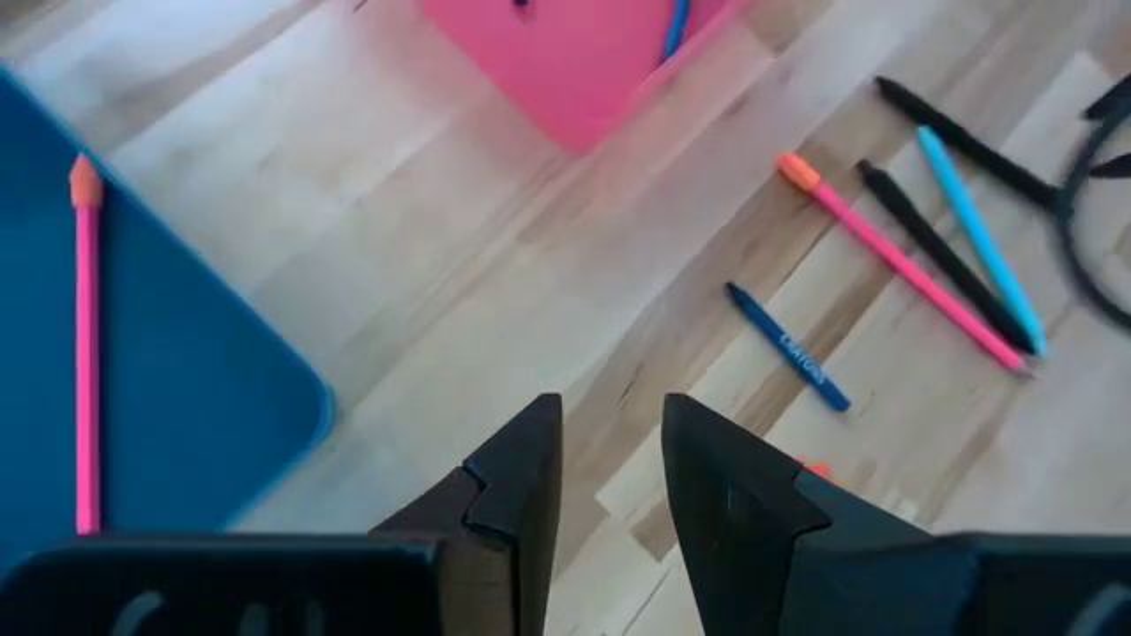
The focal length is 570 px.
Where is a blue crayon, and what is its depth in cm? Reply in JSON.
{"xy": [787, 345], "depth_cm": 29.5}
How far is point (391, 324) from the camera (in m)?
0.268
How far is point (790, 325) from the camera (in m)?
0.301
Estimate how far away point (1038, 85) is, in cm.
35.3
